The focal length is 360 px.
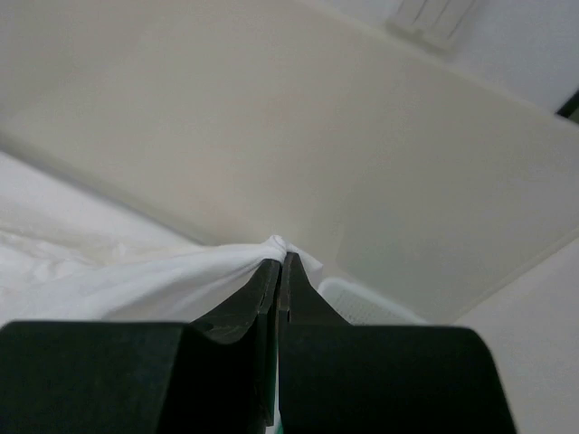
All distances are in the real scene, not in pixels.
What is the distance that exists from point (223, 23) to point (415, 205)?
0.371 m

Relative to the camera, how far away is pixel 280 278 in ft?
0.366

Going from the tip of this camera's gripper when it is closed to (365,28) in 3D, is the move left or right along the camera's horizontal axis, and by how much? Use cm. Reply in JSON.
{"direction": "right", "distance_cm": 8.3}

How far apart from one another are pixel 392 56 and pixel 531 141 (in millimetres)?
196

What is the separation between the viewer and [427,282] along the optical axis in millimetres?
658

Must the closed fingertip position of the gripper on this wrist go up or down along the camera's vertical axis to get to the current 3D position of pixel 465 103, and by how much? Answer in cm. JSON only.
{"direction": "up", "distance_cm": 15.0}

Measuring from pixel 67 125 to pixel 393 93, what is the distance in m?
0.638

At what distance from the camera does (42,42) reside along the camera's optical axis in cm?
57.2

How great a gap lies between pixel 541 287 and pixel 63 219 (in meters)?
0.857

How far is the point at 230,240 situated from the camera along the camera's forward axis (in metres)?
0.785

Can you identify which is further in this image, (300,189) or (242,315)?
(300,189)

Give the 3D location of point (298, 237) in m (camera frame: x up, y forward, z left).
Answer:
(-0.045, 0.700, -0.001)

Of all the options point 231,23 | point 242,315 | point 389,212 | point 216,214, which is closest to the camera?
point 242,315

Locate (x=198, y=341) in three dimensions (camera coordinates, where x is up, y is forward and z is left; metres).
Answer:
(-0.013, 0.037, 0.010)

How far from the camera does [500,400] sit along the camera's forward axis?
30mm

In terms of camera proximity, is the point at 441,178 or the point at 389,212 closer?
the point at 441,178

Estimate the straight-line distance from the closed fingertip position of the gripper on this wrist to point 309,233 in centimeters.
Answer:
53.0

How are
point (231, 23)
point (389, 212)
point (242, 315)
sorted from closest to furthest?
1. point (242, 315)
2. point (231, 23)
3. point (389, 212)

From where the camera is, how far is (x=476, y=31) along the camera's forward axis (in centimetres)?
39.7

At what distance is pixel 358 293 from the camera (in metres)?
0.713

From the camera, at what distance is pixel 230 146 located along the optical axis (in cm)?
59.2

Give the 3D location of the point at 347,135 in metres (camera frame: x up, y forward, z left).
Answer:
(0.112, 0.499, -0.071)

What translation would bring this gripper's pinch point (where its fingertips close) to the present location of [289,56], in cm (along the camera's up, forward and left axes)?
(21.9, 29.9, 0.5)

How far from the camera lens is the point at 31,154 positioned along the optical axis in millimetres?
775

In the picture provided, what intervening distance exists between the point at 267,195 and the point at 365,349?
0.618 meters

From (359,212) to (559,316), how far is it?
0.309m

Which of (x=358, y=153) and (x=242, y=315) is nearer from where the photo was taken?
(x=242, y=315)
